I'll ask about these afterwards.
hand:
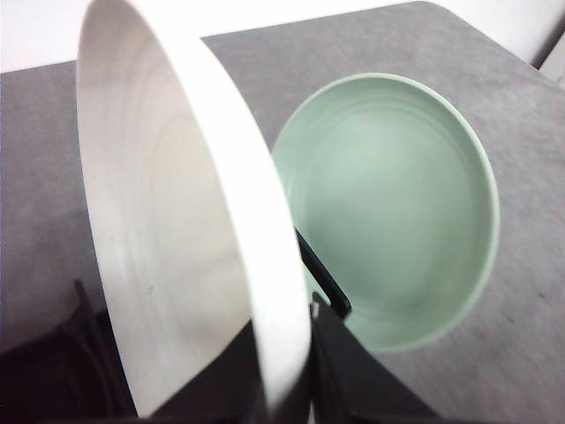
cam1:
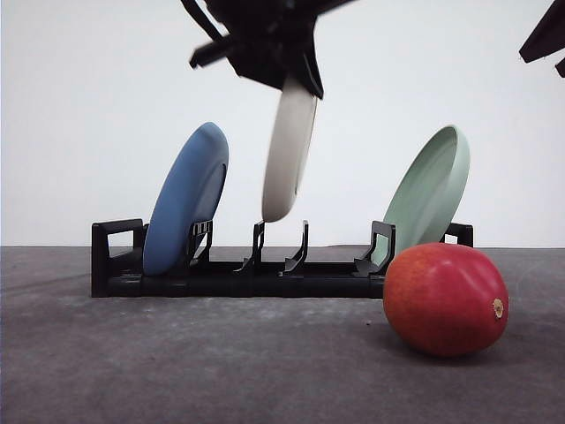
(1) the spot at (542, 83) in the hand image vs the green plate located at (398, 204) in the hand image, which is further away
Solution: spot at (542, 83) in the hand image
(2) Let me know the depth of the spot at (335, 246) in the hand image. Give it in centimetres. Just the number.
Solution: 33.8
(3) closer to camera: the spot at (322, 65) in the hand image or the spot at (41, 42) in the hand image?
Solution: spot at (41, 42) in the hand image
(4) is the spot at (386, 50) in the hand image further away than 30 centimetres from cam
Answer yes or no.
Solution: Yes.
